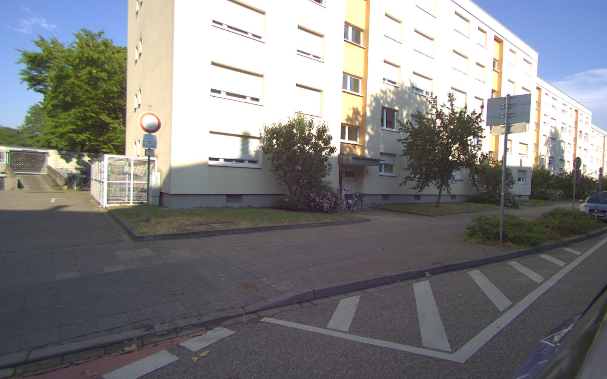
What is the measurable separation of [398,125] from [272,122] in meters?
9.59

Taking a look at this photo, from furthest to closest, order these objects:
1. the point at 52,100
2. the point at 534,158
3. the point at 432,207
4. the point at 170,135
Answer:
the point at 534,158 > the point at 52,100 > the point at 432,207 > the point at 170,135

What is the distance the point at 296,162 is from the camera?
41.6ft

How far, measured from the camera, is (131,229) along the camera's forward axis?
759cm

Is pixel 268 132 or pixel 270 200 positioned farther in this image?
pixel 270 200

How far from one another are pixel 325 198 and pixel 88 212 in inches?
352

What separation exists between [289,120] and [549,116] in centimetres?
4796

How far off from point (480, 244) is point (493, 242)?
50 cm

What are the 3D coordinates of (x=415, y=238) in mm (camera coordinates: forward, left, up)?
(8318, -3073, -1355)

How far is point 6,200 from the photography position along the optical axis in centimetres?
1616

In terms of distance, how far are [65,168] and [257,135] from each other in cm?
3236

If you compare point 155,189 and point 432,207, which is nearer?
point 155,189

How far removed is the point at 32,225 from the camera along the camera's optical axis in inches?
330

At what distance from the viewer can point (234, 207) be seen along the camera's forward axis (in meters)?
13.1

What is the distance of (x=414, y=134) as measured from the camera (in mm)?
17560

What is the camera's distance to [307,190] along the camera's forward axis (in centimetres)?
1289

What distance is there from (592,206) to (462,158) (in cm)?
702

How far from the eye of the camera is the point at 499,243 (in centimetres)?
819

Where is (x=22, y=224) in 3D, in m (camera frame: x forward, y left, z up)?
(8.65, 7.62, -1.02)

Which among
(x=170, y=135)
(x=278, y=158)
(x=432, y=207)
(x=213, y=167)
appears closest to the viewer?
(x=170, y=135)

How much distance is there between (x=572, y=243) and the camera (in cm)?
933

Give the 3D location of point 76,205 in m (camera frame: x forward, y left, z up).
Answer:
(14.79, 10.49, -0.87)

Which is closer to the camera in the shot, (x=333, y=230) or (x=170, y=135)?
(x=333, y=230)
